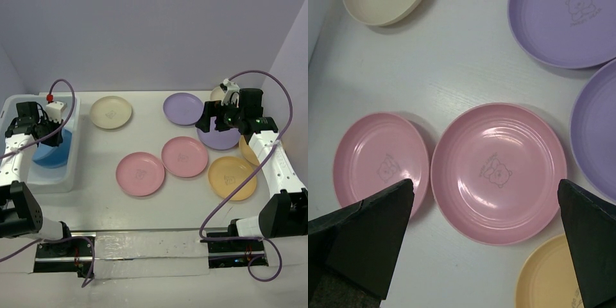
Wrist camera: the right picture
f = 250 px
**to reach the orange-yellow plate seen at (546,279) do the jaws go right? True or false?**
true

